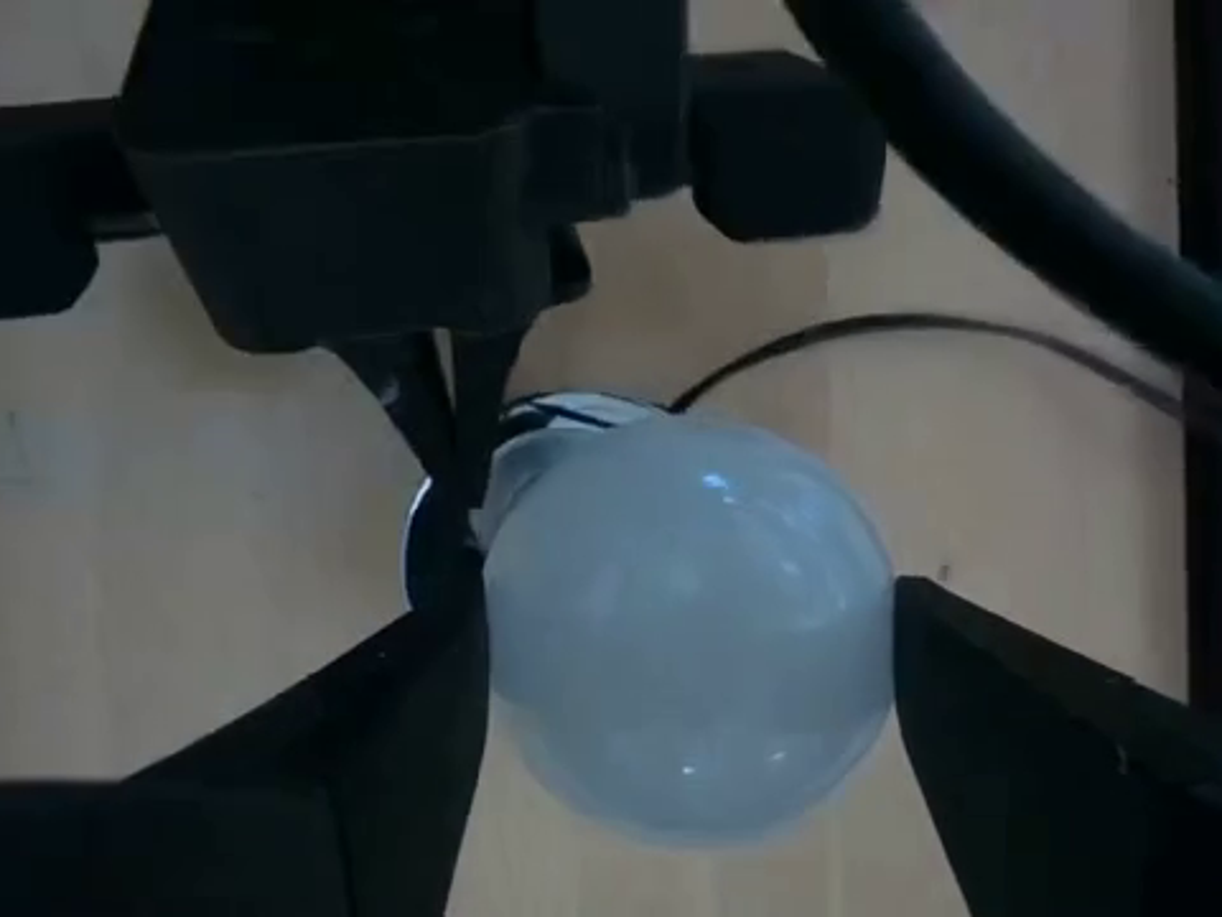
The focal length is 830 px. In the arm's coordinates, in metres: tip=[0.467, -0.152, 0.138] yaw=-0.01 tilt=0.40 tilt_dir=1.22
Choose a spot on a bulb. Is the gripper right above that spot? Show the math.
Bulb: pixel (693, 582)
Where the gripper would land: (688, 603)
Gap right in the picture ≈ 0.000 m
Gap up in the picture ≈ 0.003 m
Picture right, in the arm's axes = (cos(yaw), sin(yaw)) = (cos(-0.01), sin(-0.01)) = (1.000, -0.010)
Picture up, in the arm's axes = (-sin(yaw), cos(yaw)) = (0.010, 1.000)
Move = gap right × picture right + gap up × picture up = 0.000 × (1.000, -0.010) + 0.003 × (0.010, 1.000) = (0.000, 0.003) m
New position = tip + move = (0.467, -0.152) + (0.000, 0.003) = (0.467, -0.149) m
Length of the move = √(0.000² + 0.003²) = 0.003 m
Lined up (within 0.02 m)? 0.003 < 0.02, so yes
